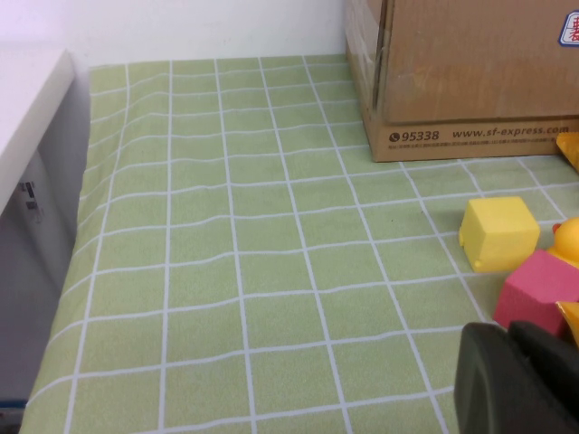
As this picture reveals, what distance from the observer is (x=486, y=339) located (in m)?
0.101

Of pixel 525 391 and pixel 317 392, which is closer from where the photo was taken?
pixel 525 391

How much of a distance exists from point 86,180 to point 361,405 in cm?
32.8

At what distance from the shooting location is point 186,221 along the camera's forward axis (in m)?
0.415

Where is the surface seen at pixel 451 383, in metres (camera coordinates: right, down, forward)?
(0.093, 0.089, 0.307)

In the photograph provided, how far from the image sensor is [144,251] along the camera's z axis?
39.2 centimetres

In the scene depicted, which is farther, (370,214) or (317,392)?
(370,214)

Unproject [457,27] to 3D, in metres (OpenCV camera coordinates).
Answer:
(0.118, -0.136, 0.380)

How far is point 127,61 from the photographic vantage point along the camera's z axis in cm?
62.6

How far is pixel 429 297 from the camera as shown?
35.6 centimetres

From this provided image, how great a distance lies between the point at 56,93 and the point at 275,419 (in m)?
0.438

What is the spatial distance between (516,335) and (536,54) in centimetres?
35.6

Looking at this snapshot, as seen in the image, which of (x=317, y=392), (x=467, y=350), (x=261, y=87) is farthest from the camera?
(x=261, y=87)

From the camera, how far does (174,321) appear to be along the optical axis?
344 millimetres

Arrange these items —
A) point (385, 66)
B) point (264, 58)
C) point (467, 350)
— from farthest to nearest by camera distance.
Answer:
point (264, 58) > point (385, 66) > point (467, 350)

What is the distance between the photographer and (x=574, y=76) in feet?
1.355

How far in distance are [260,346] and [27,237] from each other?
1.654 ft

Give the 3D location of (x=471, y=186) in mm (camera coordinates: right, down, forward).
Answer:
(150, -30, 443)

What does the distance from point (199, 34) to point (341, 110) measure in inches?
7.66

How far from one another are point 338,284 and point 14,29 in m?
0.473

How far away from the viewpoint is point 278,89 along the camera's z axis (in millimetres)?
576

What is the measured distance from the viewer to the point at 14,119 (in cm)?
49.2

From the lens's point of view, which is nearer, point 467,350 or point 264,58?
point 467,350
